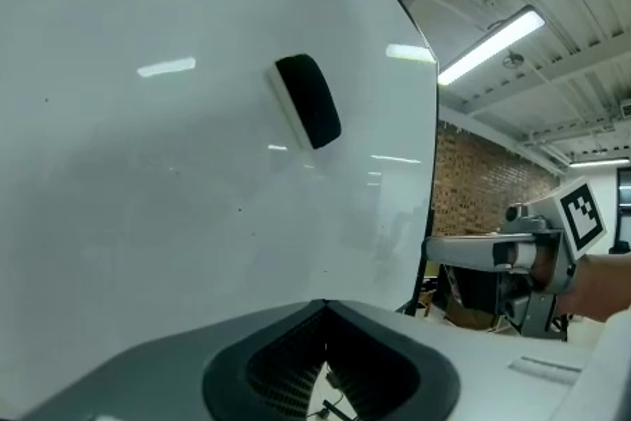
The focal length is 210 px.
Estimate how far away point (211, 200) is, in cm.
19.4
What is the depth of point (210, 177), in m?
0.191
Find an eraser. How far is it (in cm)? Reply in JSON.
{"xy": [307, 100], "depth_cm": 23.1}
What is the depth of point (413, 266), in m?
0.633
